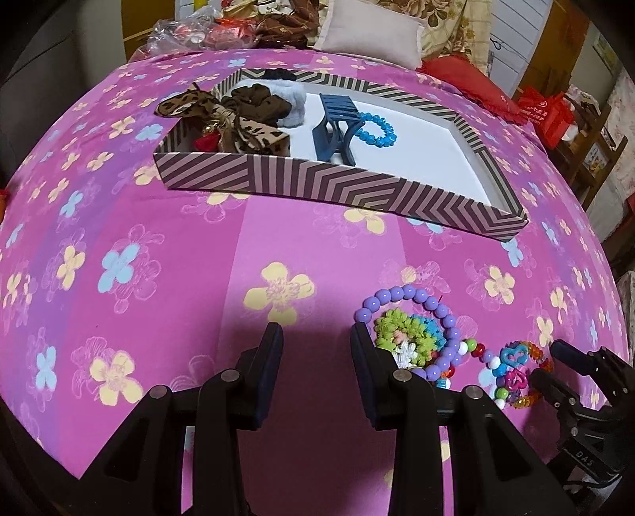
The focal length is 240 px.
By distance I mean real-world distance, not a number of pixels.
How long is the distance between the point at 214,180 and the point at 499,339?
24.8 centimetres

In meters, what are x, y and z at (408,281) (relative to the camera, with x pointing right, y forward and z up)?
(0.061, 0.157, -0.010)

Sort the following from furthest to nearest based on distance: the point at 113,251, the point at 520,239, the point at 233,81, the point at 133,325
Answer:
1. the point at 233,81
2. the point at 520,239
3. the point at 113,251
4. the point at 133,325

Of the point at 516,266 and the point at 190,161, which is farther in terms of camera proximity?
the point at 516,266

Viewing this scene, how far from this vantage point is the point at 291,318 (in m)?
0.135

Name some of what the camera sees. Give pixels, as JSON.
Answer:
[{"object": "purple round-bead bracelet", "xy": [416, 316]}]

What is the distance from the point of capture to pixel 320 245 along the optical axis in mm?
162

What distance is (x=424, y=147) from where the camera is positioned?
25.2 centimetres

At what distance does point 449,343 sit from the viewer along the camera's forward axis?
0.128 metres

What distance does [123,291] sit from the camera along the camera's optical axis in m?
0.124

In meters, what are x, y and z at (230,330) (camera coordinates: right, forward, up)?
(-0.048, 0.127, -0.035)

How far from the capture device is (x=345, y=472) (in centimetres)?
9.5

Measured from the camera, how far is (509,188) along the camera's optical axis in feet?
0.625

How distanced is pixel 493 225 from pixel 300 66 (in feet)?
1.505

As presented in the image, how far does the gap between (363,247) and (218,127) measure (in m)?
0.150

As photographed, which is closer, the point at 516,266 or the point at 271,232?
the point at 271,232

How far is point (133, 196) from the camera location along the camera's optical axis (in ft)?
0.533

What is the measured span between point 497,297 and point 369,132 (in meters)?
0.217
